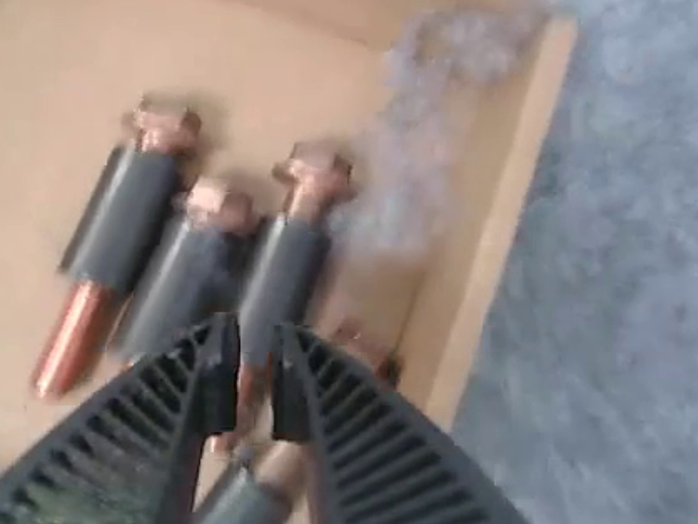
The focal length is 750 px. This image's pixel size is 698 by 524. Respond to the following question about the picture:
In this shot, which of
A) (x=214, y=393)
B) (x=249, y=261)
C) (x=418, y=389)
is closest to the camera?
(x=214, y=393)

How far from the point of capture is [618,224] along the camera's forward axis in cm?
19.8

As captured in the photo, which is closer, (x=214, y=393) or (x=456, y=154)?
(x=214, y=393)

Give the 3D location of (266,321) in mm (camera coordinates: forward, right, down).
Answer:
(174, -19, 14)

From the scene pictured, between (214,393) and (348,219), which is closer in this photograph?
(214,393)

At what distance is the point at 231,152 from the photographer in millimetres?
193

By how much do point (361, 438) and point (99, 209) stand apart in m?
0.103

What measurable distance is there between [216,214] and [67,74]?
61mm

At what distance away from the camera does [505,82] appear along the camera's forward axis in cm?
18.2

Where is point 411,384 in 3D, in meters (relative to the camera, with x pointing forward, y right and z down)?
(0.164, 0.013, 0.026)

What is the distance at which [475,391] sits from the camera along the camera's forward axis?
0.185 meters

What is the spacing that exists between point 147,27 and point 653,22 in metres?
0.140

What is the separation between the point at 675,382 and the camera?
191 millimetres

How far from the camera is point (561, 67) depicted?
6.57 inches

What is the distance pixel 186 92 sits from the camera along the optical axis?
0.196 meters

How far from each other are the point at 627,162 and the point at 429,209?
5.6cm

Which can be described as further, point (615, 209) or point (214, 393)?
point (615, 209)

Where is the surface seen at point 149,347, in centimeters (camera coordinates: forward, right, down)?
(17.1, -4.6, 2.0)

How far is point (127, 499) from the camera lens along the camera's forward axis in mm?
90

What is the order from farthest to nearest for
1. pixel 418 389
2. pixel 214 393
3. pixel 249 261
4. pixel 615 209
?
pixel 615 209, pixel 249 261, pixel 418 389, pixel 214 393

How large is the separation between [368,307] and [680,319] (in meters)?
0.078

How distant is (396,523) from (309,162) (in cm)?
11.1

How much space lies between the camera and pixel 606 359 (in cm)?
19.0
